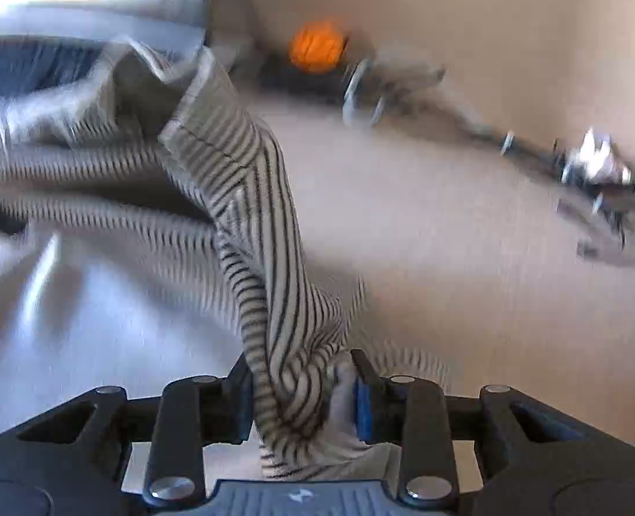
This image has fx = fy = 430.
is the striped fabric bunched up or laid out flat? bunched up
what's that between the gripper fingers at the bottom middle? striped fabric
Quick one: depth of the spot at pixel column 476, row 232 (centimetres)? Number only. 34.5
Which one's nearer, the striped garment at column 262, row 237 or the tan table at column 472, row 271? striped garment
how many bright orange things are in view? one
